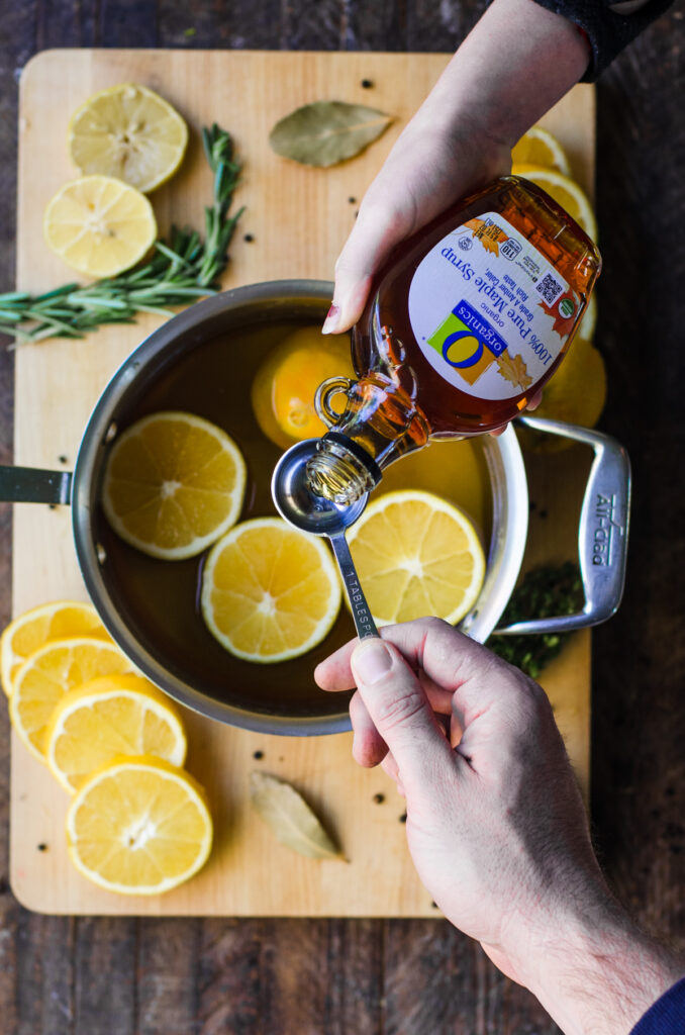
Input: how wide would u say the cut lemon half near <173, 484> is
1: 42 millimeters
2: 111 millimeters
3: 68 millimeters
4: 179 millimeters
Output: 3
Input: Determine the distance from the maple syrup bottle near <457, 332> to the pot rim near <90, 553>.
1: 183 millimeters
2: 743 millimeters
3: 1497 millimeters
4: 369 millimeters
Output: 1
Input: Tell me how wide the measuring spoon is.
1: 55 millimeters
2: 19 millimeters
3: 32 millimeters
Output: 3
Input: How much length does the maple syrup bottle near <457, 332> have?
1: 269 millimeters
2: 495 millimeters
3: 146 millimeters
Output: 3
